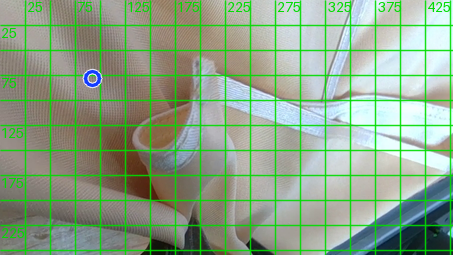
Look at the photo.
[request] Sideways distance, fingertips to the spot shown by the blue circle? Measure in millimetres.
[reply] left 24
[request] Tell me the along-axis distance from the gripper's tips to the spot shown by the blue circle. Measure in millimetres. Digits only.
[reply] 7
